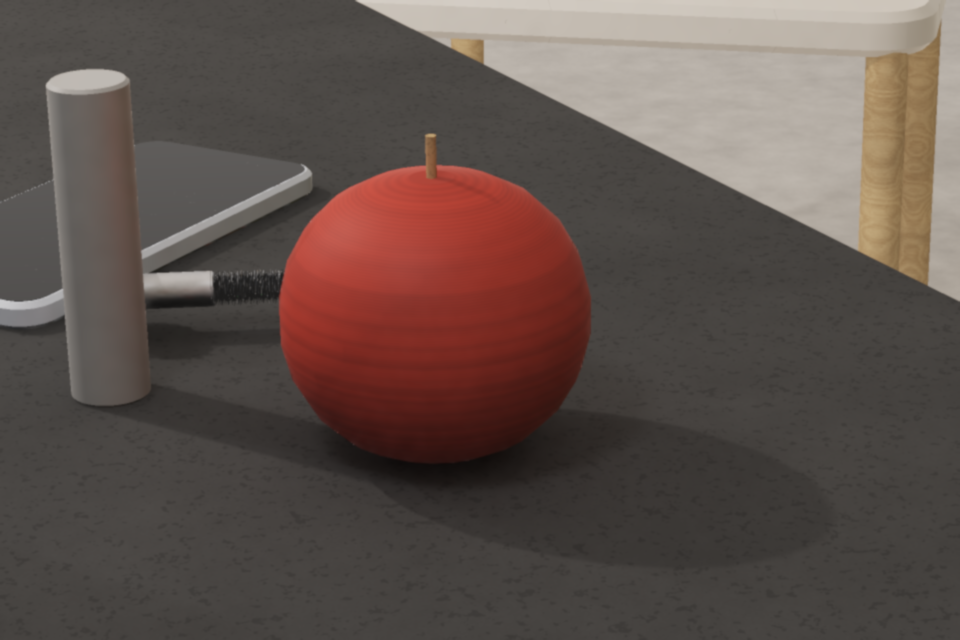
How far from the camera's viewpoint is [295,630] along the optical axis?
522mm

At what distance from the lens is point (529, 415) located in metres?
0.58

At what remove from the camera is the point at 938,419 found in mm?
619

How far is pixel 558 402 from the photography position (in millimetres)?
588

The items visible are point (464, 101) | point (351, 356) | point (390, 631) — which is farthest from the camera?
point (464, 101)

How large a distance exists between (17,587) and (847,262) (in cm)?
28.8

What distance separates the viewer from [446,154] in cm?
83.2

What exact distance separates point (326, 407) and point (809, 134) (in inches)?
94.74

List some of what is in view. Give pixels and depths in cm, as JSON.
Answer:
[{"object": "phone", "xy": [171, 219], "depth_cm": 74.8}]

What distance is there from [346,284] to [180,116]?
1.077 ft

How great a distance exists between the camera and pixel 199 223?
0.74 metres

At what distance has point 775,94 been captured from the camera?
309.7 cm

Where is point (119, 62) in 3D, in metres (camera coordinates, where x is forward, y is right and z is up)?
(0.948, -0.137, 0.098)

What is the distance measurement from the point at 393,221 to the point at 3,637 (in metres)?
0.13

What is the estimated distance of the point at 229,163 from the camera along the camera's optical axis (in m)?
0.80

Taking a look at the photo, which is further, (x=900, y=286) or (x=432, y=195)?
(x=900, y=286)

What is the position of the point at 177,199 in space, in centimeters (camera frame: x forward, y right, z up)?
(76.6, -9.3, 3.7)
